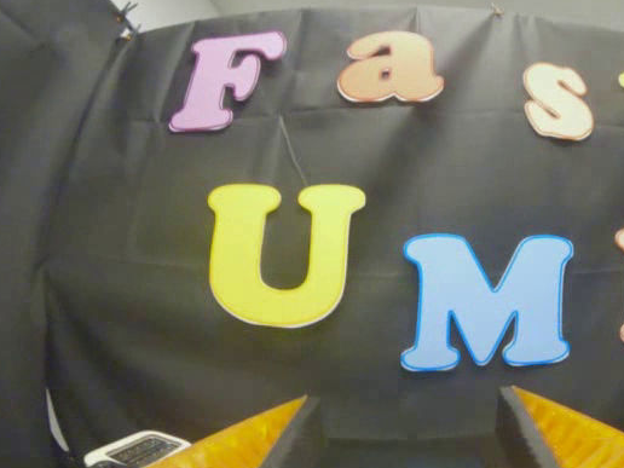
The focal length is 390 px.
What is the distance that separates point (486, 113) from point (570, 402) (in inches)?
30.18

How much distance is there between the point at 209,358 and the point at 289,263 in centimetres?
29.4

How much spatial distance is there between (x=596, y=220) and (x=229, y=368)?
34.60 inches

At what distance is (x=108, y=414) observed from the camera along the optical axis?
81.5 centimetres

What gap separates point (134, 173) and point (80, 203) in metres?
0.186

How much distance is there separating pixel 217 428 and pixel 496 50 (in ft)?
4.070

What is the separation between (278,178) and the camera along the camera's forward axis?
84.7 centimetres

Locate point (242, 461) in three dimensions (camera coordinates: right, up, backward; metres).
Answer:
(-0.026, -0.079, -0.100)

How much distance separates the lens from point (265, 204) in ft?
2.722

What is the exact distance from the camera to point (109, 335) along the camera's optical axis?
817 mm

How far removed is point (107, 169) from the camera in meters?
0.926

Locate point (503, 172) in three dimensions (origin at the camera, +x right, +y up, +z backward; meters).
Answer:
(0.407, 0.152, -0.747)

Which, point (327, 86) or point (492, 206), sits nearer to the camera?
point (492, 206)

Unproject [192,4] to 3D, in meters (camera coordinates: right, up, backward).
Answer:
(-0.935, 1.755, -2.159)

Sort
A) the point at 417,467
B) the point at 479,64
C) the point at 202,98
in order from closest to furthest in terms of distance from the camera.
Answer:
the point at 417,467, the point at 479,64, the point at 202,98

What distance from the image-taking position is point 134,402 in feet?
2.611

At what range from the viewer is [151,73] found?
1000 millimetres

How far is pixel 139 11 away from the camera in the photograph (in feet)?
5.452

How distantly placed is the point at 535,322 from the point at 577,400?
0.235 m

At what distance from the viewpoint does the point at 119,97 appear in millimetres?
1000

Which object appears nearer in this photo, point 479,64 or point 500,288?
point 500,288

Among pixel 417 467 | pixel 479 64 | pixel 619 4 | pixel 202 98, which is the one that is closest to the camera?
pixel 417 467

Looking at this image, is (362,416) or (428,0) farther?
(428,0)
